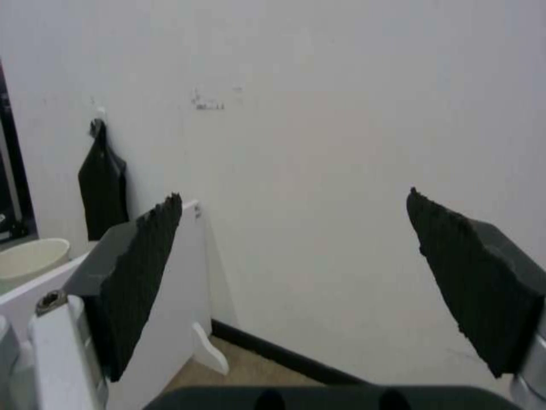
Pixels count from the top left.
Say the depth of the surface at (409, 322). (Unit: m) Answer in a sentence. In this image, the depth of the surface at (409, 322) is roughly 0.733 m.
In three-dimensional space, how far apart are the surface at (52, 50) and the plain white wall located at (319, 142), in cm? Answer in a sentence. The real-world distance between the surface at (52, 50) and the plain white wall located at (319, 142) is approximately 124.0 cm.
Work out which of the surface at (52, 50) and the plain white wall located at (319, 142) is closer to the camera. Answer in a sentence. In this photo, of the surface at (52, 50) and the plain white wall located at (319, 142), the one closer to the camera is the plain white wall located at (319, 142).
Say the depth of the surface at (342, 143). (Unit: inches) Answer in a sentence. The camera sees the surface at (342, 143) at a depth of 28.3 in.
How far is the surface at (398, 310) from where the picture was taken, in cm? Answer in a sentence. The surface at (398, 310) is at a depth of 74.0 cm.
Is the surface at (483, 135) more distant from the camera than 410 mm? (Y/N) Y
